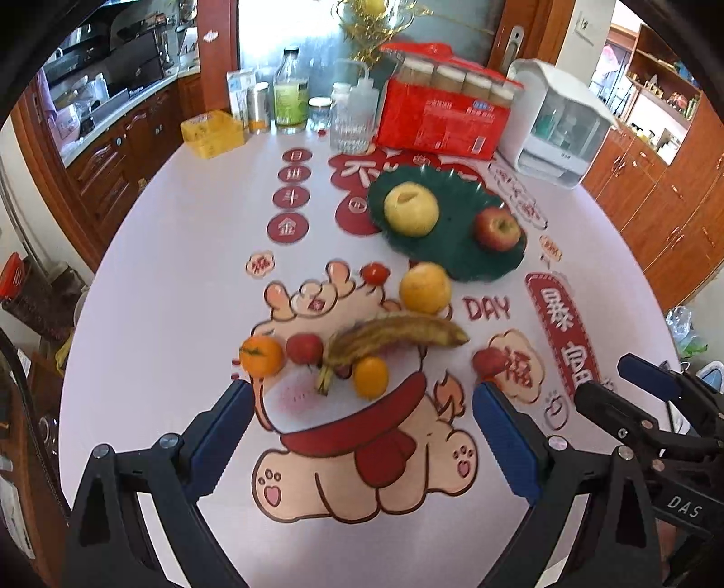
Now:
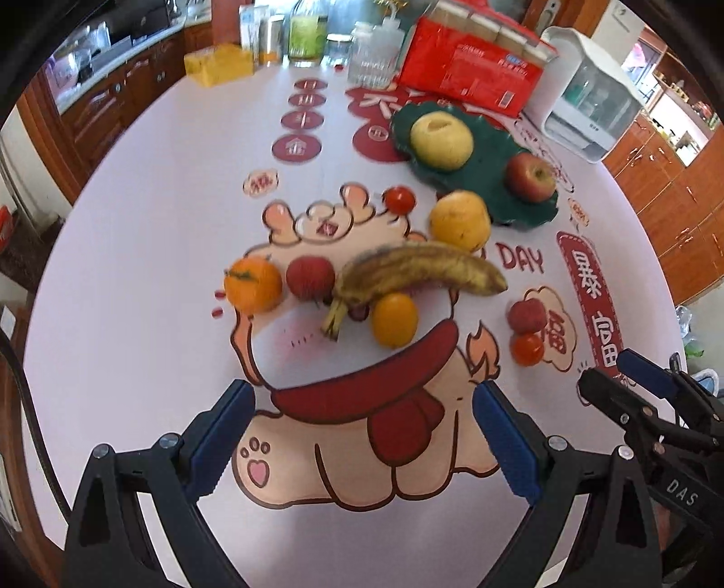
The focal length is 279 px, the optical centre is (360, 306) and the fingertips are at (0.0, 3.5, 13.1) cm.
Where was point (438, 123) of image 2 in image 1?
[406, 195]
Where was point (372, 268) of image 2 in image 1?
[349, 340]
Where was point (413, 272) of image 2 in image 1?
[383, 339]
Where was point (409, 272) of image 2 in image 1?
[380, 339]
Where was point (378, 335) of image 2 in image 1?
[358, 390]
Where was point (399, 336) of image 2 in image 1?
[375, 390]
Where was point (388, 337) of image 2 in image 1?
[366, 391]
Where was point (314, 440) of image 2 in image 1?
[314, 470]
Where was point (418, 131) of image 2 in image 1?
[389, 205]
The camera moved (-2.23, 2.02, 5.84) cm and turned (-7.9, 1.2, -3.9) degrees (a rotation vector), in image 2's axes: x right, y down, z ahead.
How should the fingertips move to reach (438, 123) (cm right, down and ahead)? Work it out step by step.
In image 1: (406, 195)
Lens distortion: too large to triangulate
Depth ≈ 24.2 cm
Right of the camera ≈ 8.3 cm
Down from the camera ≈ -19.6 cm
Offset = (right, down, depth) - fingertips = (8.3, -19.6, 24.2) - (0.0, 3.5, 13.1) = (8.3, -23.1, 11.1) cm
If I closed now, would that point be between the fingertips? no
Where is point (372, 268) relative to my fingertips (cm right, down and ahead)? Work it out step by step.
In image 1: (349, 340)
Lens distortion: small
Corrected for the turn = (349, 340) rotated by (7.9, -1.2, 3.9) degrees = (342, 300)
Parallax in y = 300 - 268 = 32 px
Pixels from centre = 300 - 306 = -6 px
Depth = (focal length * move down - pixels from centre * move ahead) / parallax = (279 * 2.02 - (-6) * 5.84) / 32 = (563.58 - (-35.04)) / 32 = 598.62 / 32 = 18.7 cm
Right of the camera = (x - centre x) * depth / focal length = (372 - 360) * 18.7 / 279 = 0.8 cm
Down from the camera = (y - centre y) * depth / focal length = (268 - 306) * 18.7 / 279 = -2.5 cm
Offset = (right, down, depth) - fingertips = (0.8, -2.5, 18.7) - (0.0, 3.5, 13.1) = (0.8, -6.0, 5.6) cm
If I closed now, would that point be between the fingertips? no
